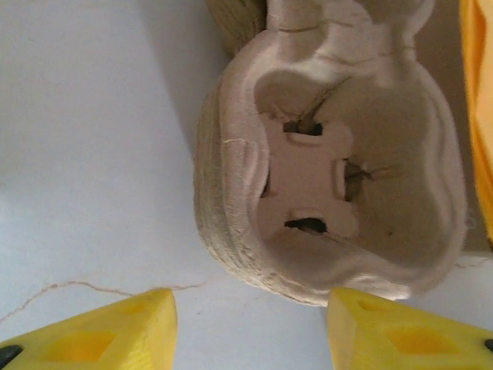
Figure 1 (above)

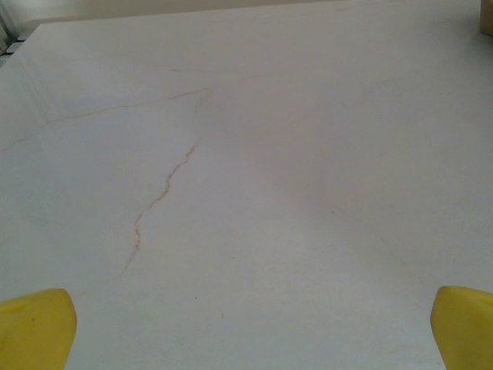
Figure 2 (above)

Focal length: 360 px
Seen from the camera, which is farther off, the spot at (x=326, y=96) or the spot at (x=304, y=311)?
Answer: the spot at (x=326, y=96)
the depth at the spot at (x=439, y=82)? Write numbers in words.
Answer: twenty-seven centimetres
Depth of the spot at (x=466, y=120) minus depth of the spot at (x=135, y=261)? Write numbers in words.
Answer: five centimetres
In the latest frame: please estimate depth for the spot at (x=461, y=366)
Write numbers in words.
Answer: eight centimetres
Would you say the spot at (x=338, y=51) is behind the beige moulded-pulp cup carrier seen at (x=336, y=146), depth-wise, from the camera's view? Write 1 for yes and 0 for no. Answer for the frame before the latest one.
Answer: 0
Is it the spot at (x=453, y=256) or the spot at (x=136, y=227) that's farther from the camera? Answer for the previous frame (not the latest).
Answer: the spot at (x=136, y=227)
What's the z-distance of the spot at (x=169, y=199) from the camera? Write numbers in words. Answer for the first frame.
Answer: nineteen centimetres
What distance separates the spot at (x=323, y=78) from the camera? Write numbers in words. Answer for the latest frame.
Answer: twenty-nine centimetres
